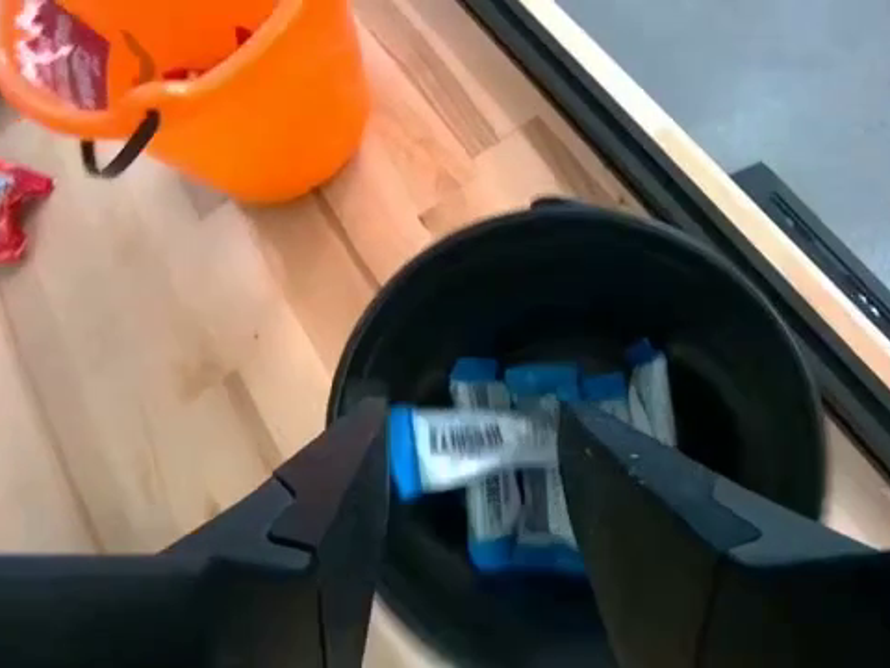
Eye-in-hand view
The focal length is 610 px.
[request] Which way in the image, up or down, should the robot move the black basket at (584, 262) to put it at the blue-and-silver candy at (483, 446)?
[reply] down
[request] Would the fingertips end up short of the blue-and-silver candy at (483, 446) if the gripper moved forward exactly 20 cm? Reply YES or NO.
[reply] NO
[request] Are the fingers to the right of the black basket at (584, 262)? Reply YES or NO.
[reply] NO
